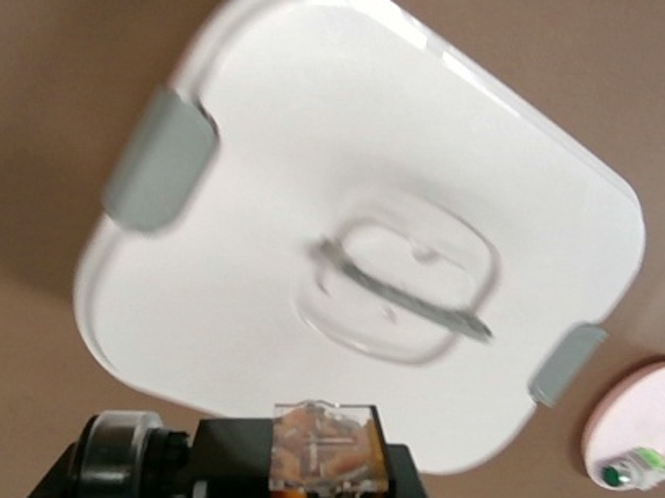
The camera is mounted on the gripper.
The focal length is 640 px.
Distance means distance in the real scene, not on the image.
The spot at (553, 102) lies at a distance from the spot at (325, 446) of about 18.7 inches.
Comparing the spot at (325, 446) and the spot at (257, 293), the more distant object is the spot at (257, 293).
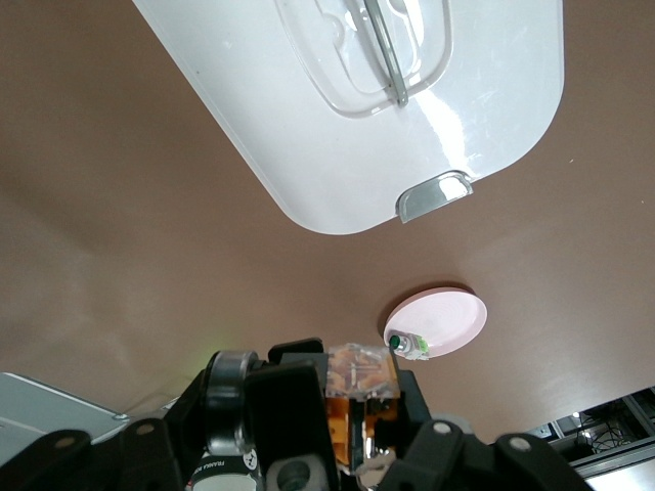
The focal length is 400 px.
The spot at (24, 19) lies at a distance from the spot at (547, 374) of about 41.5 inches.
Comparing the spot at (187, 307) and the spot at (24, 19), the more distant object is the spot at (187, 307).
